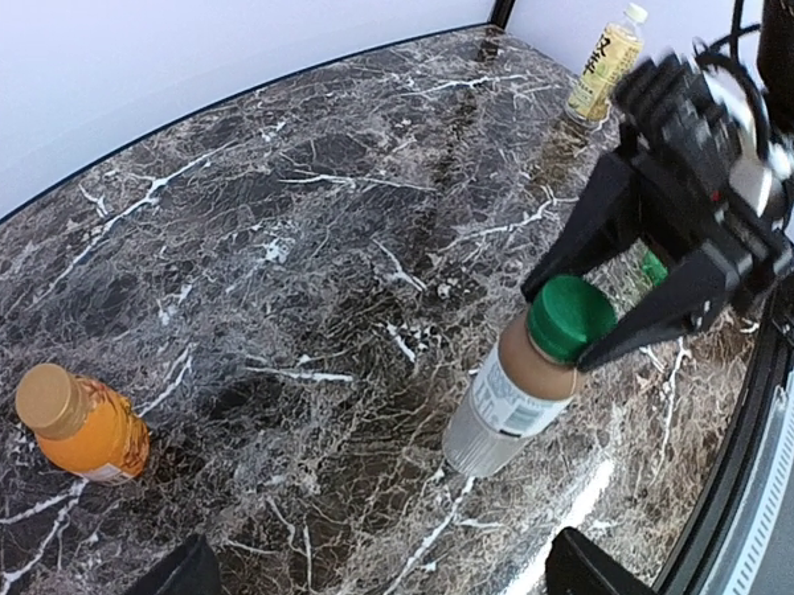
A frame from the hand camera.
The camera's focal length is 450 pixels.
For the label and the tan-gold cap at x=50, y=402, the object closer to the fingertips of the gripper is the label.
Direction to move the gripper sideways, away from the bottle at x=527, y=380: left.
